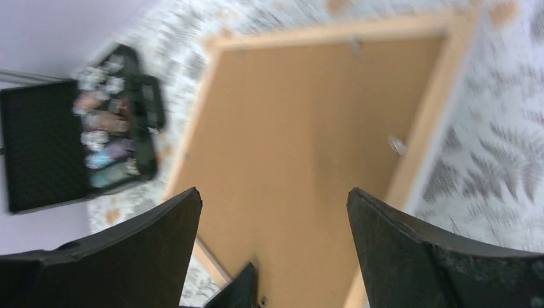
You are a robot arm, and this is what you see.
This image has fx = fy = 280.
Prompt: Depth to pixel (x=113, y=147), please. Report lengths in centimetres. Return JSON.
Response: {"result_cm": 63.6}

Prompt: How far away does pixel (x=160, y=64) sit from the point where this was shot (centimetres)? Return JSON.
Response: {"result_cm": 64.7}

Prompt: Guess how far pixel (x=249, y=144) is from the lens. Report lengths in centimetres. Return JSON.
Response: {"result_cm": 39.0}

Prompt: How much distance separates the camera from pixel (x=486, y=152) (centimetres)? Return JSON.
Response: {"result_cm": 32.4}

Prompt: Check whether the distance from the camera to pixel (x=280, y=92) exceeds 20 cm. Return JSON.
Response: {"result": true}

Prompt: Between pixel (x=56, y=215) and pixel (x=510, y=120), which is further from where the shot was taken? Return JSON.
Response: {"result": "pixel (x=56, y=215)"}

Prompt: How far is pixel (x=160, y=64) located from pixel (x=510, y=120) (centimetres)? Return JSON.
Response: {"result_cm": 65.6}

